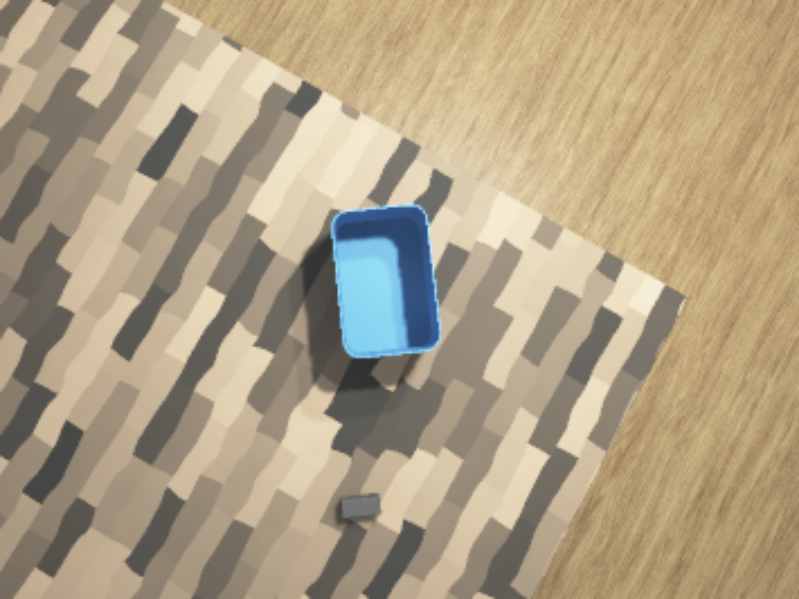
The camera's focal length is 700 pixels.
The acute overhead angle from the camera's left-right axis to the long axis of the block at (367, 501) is 6 degrees.
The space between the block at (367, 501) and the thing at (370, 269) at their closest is 194 mm.
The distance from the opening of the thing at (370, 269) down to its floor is 108 mm.
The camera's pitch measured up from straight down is 3 degrees.
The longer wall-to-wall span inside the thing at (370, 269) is 189 mm.
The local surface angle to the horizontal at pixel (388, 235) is 0 degrees.
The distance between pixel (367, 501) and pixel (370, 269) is 321 mm.
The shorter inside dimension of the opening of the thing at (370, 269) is 123 mm.
